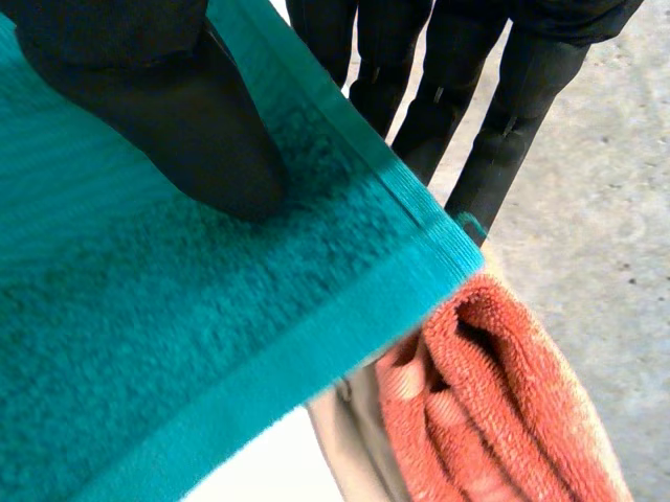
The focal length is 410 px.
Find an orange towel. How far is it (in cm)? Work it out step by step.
Pixel: (492, 419)
Edges: (394, 453), (575, 379)
Apparent size = √((575 - 394)² + (453 - 379)²) = 196 px
Real size ≈ 8.2 cm
Distance = focal length × real size / apparent size = 410 × 8.2 / 196 = 17.2 cm
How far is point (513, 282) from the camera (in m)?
0.592
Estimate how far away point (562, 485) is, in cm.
16.1
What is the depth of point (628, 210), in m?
0.514
